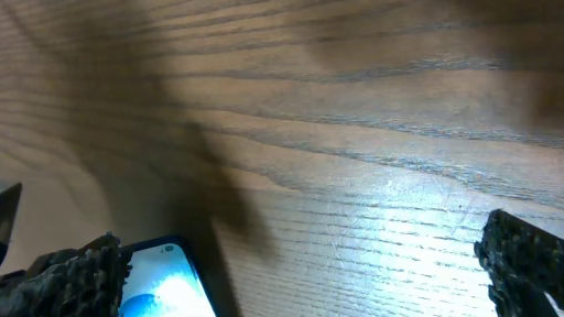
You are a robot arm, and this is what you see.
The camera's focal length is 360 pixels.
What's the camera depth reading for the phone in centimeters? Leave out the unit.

19.1

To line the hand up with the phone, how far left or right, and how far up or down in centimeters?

left by 6.6, down by 9.2

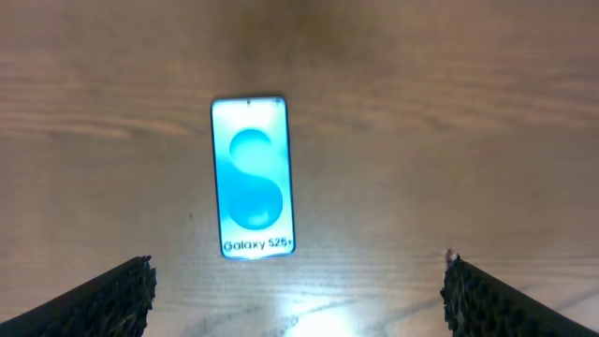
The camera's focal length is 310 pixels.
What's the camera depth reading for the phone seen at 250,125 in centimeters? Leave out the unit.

29.9

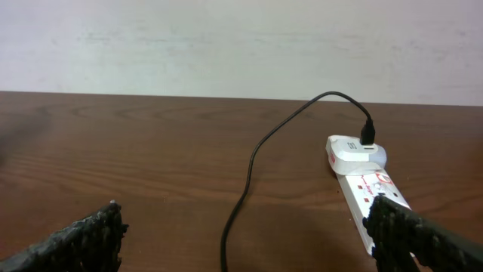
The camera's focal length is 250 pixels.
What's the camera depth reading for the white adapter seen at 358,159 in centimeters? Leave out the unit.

31.6

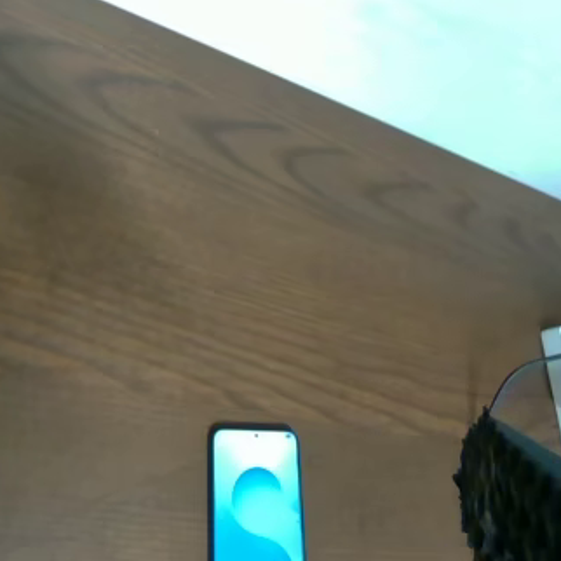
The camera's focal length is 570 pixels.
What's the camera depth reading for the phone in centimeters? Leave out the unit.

40.9

